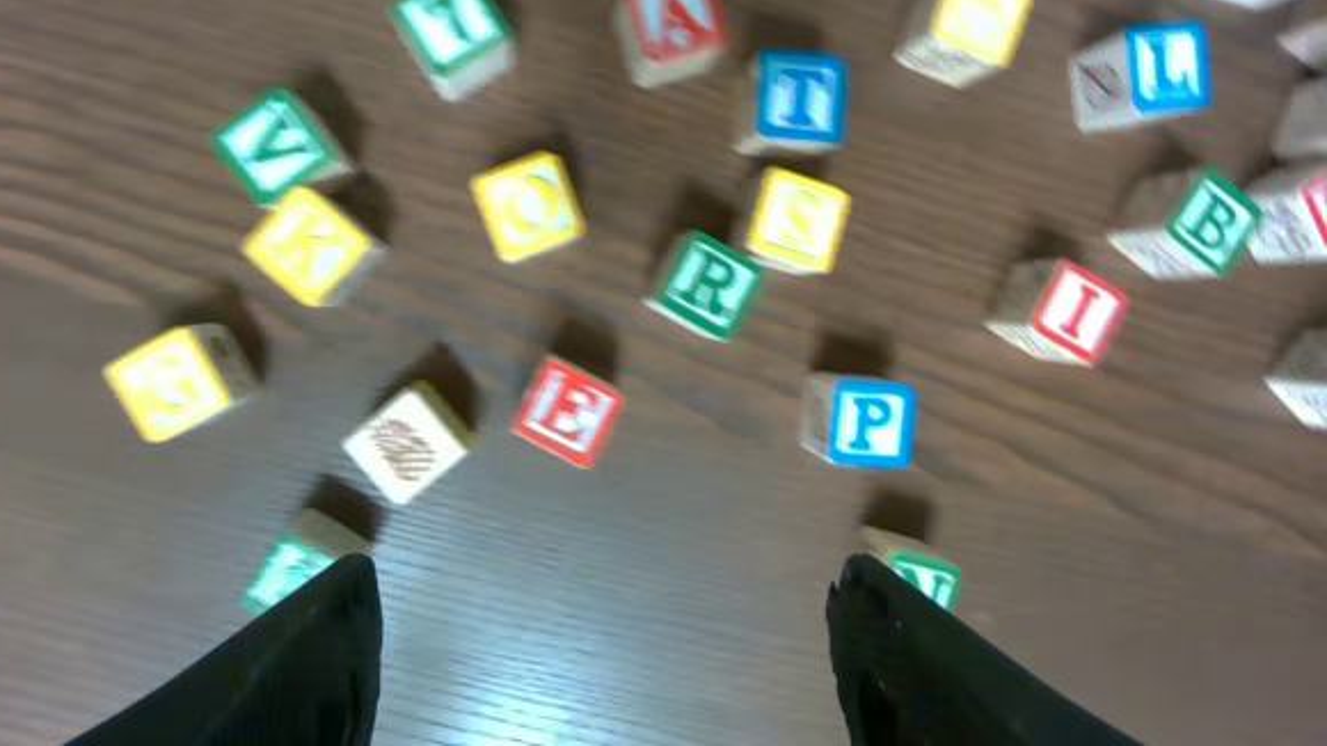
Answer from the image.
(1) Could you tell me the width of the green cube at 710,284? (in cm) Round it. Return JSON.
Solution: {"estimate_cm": 3}
